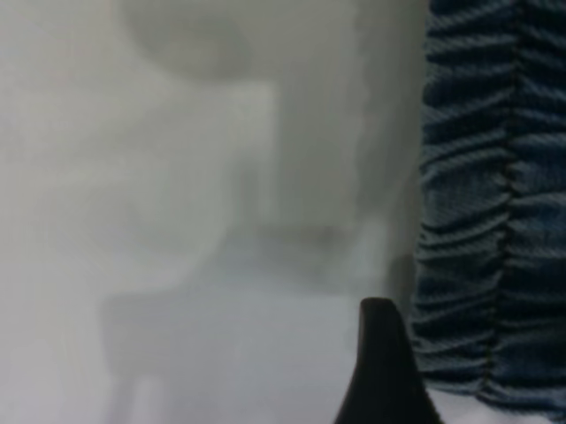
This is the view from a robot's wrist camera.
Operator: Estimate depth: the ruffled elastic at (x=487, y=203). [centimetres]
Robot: 12.1 centimetres.
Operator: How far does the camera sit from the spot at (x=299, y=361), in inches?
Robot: 5.6 inches.
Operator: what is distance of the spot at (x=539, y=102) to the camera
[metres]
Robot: 0.115 metres.
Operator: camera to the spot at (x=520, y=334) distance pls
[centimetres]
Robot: 12.8 centimetres.
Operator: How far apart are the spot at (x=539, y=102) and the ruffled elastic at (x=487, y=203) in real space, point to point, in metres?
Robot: 0.024 metres.
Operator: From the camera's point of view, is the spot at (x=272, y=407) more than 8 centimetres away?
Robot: Yes.
